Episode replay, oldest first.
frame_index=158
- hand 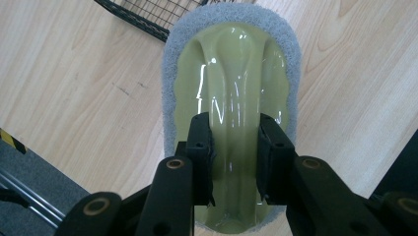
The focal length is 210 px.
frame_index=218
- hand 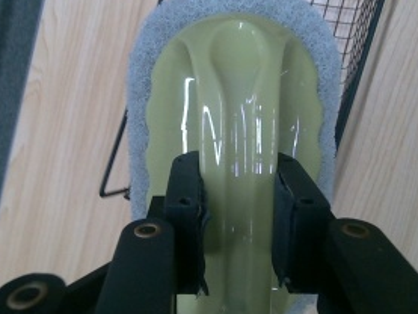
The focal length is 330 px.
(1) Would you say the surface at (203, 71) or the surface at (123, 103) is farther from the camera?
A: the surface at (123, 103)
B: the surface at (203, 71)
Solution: A
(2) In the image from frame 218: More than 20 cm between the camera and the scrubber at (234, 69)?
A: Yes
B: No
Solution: B
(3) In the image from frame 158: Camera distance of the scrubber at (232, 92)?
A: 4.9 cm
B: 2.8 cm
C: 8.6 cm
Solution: C
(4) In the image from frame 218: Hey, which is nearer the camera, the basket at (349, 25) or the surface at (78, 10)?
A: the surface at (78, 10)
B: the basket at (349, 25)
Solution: B
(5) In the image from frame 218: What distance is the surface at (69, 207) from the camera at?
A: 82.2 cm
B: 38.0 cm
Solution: B
